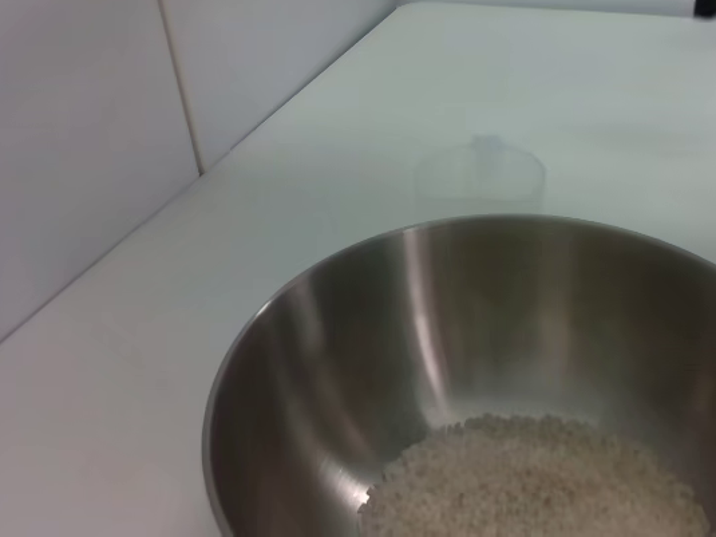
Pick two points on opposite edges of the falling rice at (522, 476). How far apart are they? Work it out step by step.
Physical span ≈ 12.4 cm
Edge pixels: (384, 476), (673, 476)
Apparent span = 673 - 384 = 289 px
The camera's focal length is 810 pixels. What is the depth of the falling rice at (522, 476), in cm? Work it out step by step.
Distance from the camera = focal length × physical span / apparent span = 810 × 12.4 / 289 = 34.8 cm
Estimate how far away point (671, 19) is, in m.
0.784
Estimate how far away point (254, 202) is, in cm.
57.4
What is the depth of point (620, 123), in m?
0.624
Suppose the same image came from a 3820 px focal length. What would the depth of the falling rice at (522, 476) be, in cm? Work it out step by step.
Distance from the camera = focal length × physical span / apparent span = 3820 × 12.4 / 289 = 163.9 cm
